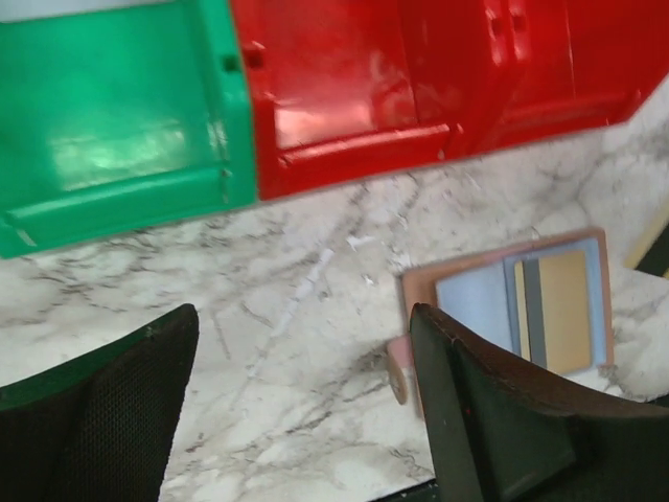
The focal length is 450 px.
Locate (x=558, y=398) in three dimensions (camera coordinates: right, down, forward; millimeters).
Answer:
(36, 24, 72)

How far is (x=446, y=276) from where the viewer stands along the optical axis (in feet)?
0.974

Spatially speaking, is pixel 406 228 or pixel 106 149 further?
pixel 406 228

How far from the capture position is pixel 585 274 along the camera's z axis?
317 millimetres

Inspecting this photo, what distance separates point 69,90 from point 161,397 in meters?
0.189

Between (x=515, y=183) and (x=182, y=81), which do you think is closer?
(x=182, y=81)

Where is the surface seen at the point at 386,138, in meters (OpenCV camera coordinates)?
(0.026, -0.056, 0.226)

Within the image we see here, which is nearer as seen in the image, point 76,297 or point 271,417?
point 76,297

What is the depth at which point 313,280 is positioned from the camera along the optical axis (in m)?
0.275

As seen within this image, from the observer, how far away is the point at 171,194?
209 mm

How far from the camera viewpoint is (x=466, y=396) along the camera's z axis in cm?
9.4

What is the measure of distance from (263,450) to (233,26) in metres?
0.236

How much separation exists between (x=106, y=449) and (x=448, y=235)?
249 mm

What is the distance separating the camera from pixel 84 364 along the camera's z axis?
0.296ft

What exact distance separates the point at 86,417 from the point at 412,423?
0.263m

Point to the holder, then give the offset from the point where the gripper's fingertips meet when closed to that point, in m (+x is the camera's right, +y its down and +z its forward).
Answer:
(516, 304), offset (0.132, 0.016, 0.156)

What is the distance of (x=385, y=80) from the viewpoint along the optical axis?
0.900 feet

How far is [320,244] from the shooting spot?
0.899 feet
